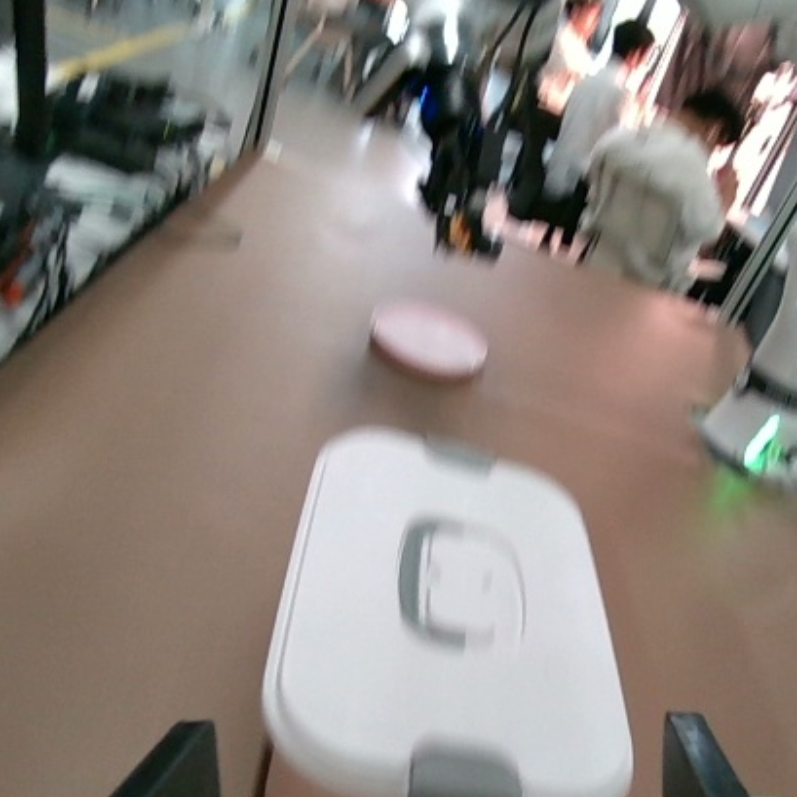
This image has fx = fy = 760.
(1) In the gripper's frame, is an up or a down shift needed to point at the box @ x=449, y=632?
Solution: down
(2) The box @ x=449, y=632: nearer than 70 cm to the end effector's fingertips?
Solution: yes
